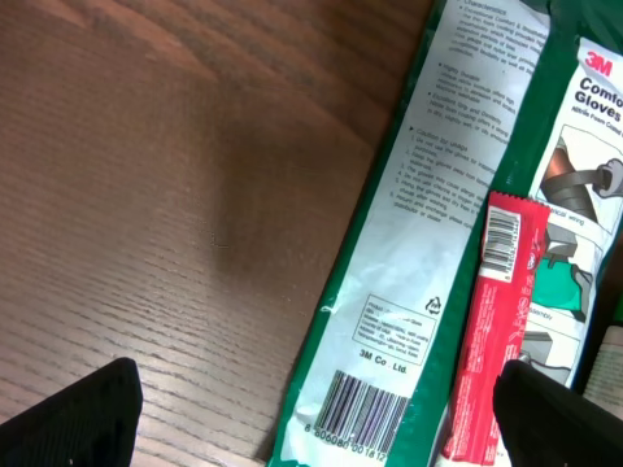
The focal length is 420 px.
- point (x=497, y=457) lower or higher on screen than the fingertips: Lower.
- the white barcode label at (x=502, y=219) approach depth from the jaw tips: 10.7 cm.
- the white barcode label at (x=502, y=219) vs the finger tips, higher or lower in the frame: Higher.
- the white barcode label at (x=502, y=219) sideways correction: Right by 8.7 cm.
